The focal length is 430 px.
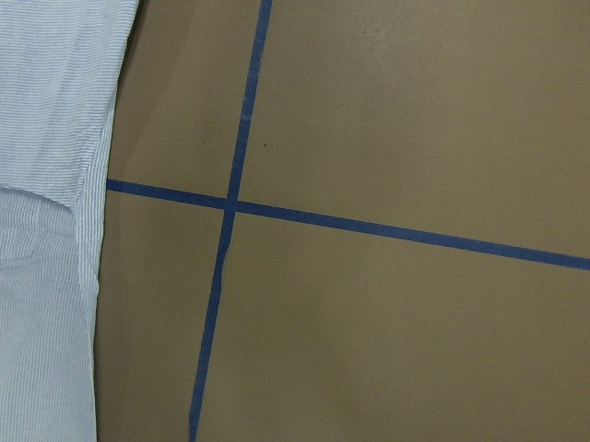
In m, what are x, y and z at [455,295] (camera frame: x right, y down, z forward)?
(0.137, 0.065, 0.365)

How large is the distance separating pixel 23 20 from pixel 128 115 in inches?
4.98

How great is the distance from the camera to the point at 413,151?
36.6 centimetres

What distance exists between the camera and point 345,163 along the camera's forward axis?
36.9cm

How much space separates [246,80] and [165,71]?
2.86 inches

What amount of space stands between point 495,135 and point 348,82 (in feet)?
0.44

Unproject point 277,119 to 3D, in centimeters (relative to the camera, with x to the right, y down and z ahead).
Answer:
(-1.6, -8.8, 37.2)

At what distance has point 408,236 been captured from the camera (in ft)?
1.20

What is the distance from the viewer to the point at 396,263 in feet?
1.21

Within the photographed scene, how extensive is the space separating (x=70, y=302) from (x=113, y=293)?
4.0 centimetres

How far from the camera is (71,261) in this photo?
14.91 inches

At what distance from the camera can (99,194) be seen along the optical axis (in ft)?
1.22

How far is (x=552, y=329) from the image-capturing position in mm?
361

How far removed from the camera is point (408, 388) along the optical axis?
367 mm

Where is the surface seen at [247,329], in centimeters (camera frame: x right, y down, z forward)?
(-4.3, 9.6, 37.4)

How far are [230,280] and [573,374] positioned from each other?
304mm

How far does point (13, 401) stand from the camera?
14.91 inches

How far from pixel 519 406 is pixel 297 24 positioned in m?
0.38
